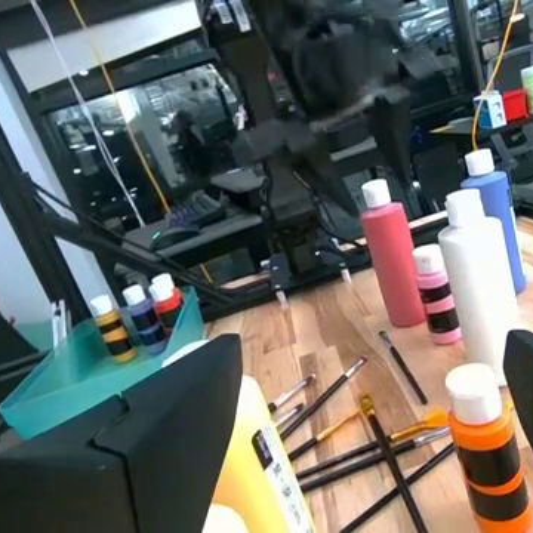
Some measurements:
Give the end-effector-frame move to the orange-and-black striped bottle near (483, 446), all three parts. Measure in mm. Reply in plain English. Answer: Looks like 65 mm to the right, 120 mm down and 105 mm forward.
